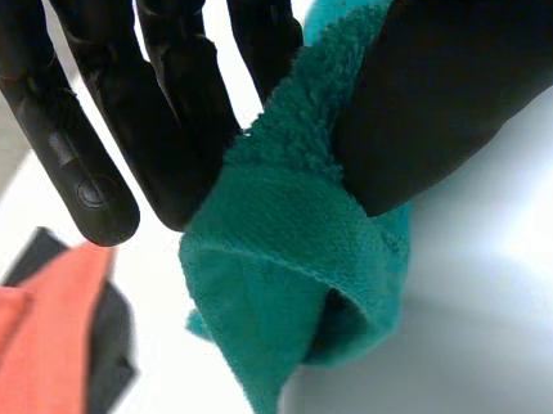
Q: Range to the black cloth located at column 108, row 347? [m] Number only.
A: 0.302
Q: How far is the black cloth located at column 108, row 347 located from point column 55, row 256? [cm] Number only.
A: 15.8
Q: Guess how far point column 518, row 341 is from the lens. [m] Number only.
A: 0.179
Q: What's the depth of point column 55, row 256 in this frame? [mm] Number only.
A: 426
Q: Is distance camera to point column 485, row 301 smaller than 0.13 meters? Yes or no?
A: no
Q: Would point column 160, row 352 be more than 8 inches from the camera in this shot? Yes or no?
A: yes
